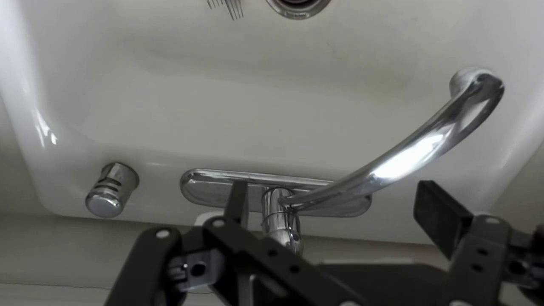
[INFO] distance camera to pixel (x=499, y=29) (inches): 19.0
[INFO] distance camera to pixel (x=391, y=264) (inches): 3.8
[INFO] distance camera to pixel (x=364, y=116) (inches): 22.4
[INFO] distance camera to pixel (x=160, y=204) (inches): 16.9
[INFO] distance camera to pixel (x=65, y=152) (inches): 14.9
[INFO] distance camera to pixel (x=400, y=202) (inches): 17.1
